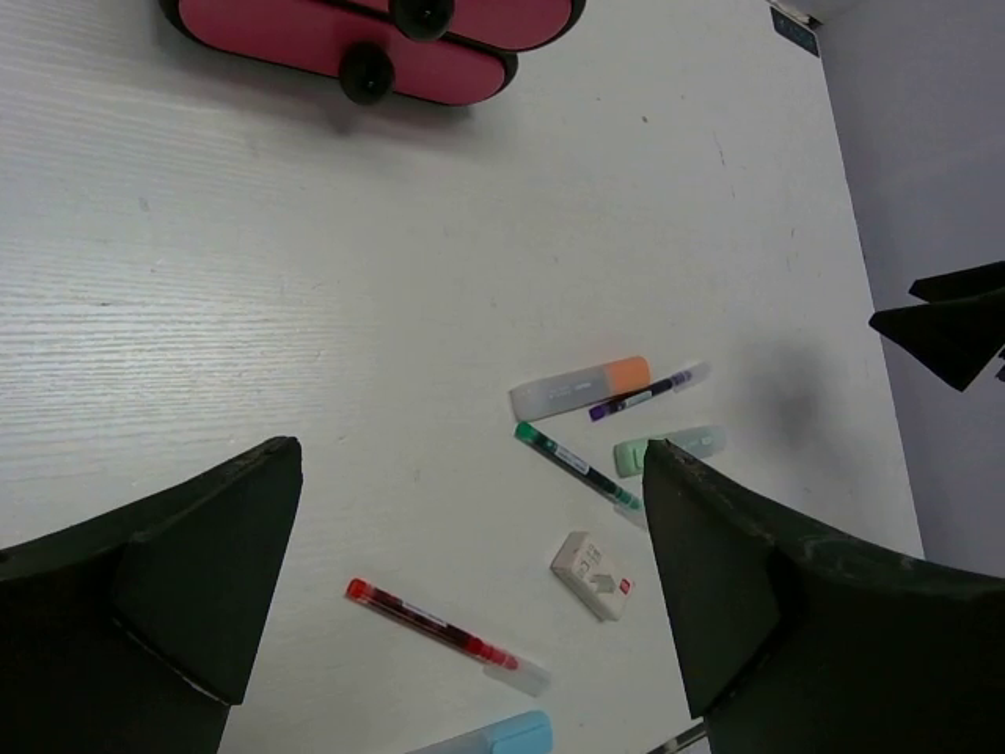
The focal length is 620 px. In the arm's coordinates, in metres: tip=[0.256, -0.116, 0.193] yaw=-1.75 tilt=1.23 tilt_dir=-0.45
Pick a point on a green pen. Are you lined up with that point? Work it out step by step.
Green pen: pixel (630, 506)
Where the gripper would land if lowered vertically: (249, 495)
Gap right in the image ≈ 0.256 m
Gap up in the image ≈ 0.006 m
Image right, in the arm's axes = (cos(yaw), sin(yaw)) = (cos(-1.75), sin(-1.75)) = (-0.178, -0.984)
Image up, in the arm's axes = (-sin(yaw), cos(yaw)) = (0.984, -0.178)
Move = gap right × image right + gap up × image up = 0.256 × (-0.178, -0.984) + 0.006 × (0.984, -0.178) = (-0.040, -0.253) m
New position = tip + move = (0.256, -0.116) + (-0.040, -0.253) = (0.216, -0.369) m
Distance to move = √((-0.040)² + (-0.253)²) = 0.256 m
Lined up (within 0.02 m)? 0.256 ≥ 0.02, so no
